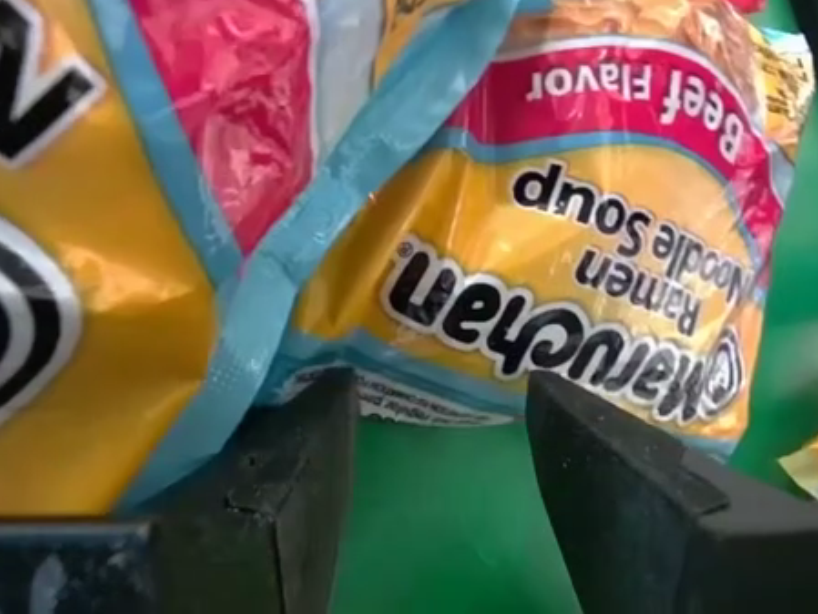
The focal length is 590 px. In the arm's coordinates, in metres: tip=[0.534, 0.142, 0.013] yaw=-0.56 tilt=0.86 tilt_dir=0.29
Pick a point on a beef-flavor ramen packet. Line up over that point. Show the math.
Beef-flavor ramen packet: pixel (61, 104)
Spot straight below the gripper: (442, 394)
Error right in the image: about -0.071 m
Error up in the image: about 0.021 m
Image right, in the arm's axes = (cos(yaw), sin(yaw)) = (cos(-0.56), sin(-0.56)) = (0.847, -0.531)
Image up, in the arm's axes = (-sin(yaw), cos(yaw)) = (0.531, 0.847)
Move = error right * image right + error up * image up = -0.071 * (0.847, -0.531) + 0.021 * (0.531, 0.847) = (-0.049, 0.055) m
Target = tip + move = (0.534, 0.142) + (-0.049, 0.055) = (0.485, 0.197) m
Distance to move = sqrt((-0.049)^2 + 0.055^2) = 0.074 m
Lined up already (within 0.02 m)? 0.074 >= 0.02, so no
